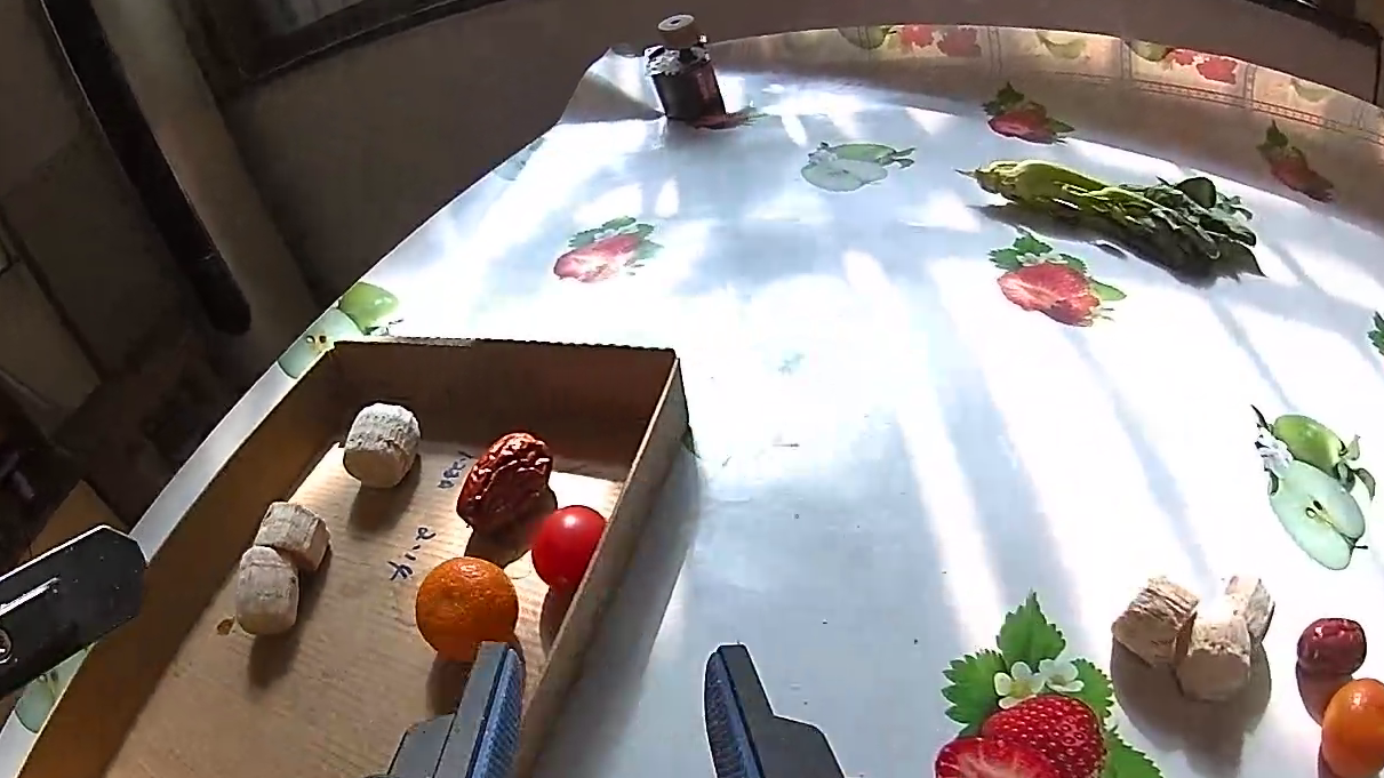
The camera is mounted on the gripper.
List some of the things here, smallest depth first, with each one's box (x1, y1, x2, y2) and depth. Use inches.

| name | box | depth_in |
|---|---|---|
| orange fruit | [415, 556, 519, 663] | 8.9 |
| red cherry tomato | [531, 505, 606, 591] | 9.5 |
| dried red date | [456, 432, 553, 532] | 10.8 |
| dark glass bottle | [646, 14, 726, 122] | 21.3 |

